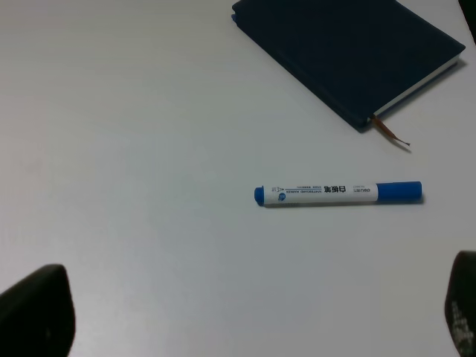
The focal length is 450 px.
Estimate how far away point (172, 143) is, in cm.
42.9
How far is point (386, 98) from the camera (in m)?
0.440
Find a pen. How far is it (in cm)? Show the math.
Pixel: (396, 191)
Edges: (254, 195), (421, 191)
Apparent span = sqrt((421 - 254)**2 + (195 - 191)**2) = 167 px
True span ~ 14.2 cm
Distance = focal length * true span / apparent span = 450 * 14.2 / 167 = 38.3 cm
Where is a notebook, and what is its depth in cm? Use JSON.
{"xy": [362, 55], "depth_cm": 47.1}
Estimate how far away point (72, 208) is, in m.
0.391
